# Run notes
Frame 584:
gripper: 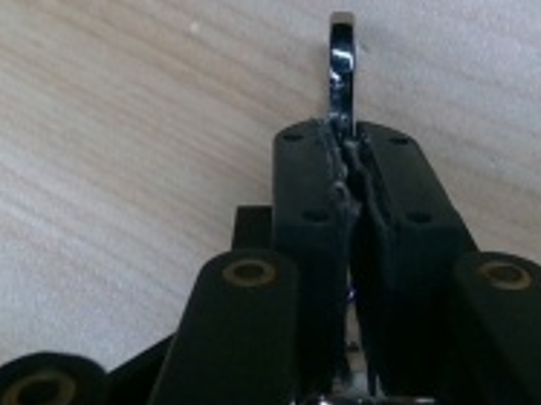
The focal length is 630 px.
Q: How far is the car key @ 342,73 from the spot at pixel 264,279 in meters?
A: ~0.036 m
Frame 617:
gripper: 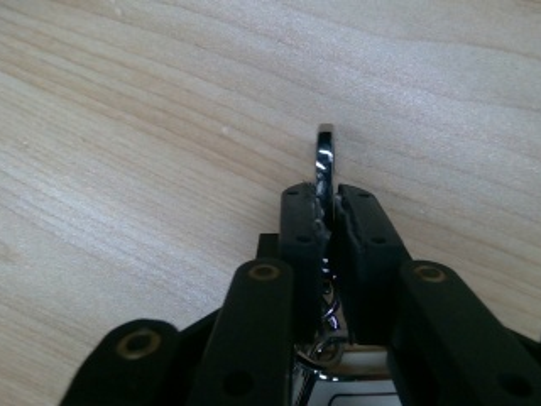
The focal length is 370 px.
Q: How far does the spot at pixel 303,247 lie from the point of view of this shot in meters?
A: ~0.077 m
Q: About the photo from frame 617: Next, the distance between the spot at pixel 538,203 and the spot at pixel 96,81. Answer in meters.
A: ~0.138 m
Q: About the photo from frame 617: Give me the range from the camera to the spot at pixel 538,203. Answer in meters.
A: ~0.106 m
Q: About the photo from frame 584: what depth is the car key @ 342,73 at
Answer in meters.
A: ~0.093 m
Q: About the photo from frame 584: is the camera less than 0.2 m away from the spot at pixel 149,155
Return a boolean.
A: true
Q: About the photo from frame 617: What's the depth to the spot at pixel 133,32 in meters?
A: ~0.112 m
